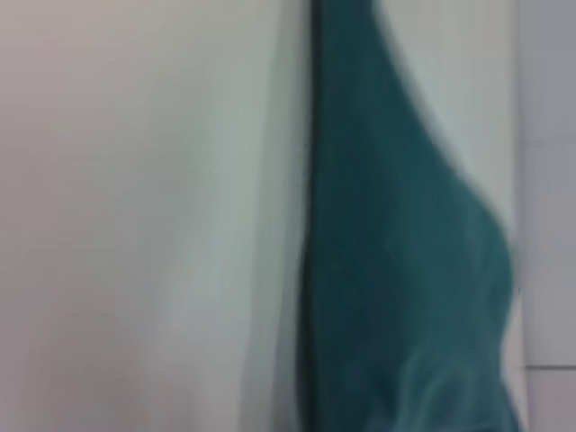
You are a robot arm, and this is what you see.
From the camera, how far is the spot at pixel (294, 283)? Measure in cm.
About 26.0 cm.
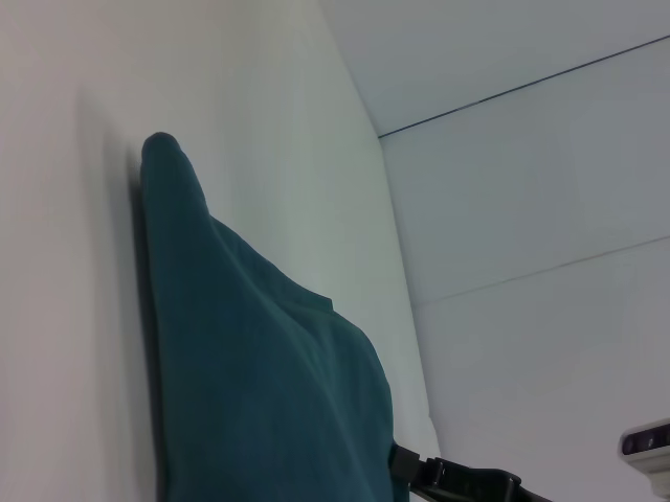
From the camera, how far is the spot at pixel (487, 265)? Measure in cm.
About 102.1 cm.
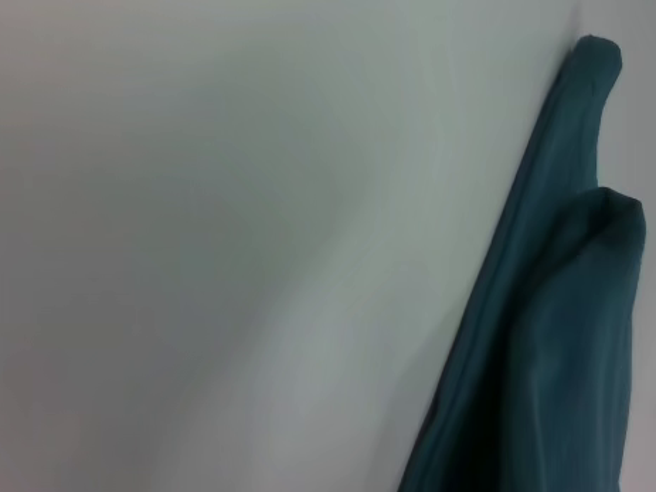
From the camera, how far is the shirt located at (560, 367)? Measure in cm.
About 25.3 cm.
